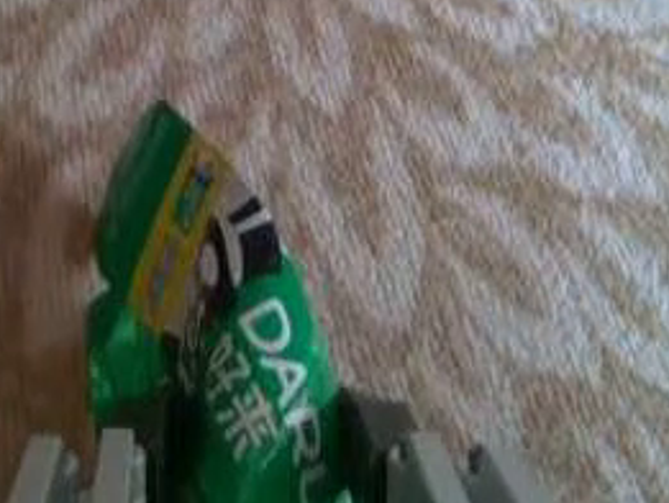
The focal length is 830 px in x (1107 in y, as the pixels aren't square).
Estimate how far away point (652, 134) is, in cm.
29.7
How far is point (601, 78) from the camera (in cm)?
30.7
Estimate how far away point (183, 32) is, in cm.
29.2
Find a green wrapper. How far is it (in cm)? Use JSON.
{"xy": [201, 327], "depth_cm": 18.8}
